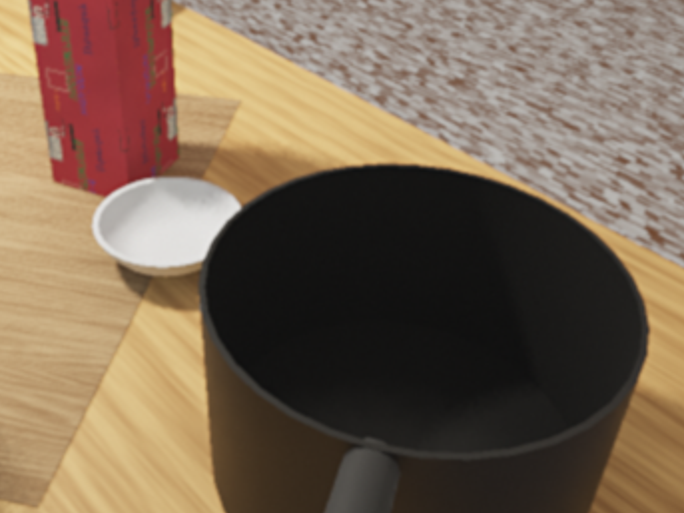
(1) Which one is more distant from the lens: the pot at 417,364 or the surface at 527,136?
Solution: The surface at 527,136.
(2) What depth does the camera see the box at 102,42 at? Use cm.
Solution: Approximately 57.6 cm.
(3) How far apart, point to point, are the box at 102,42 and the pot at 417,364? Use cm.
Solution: Approximately 28.2 cm.
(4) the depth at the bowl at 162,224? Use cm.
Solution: Approximately 63.1 cm.
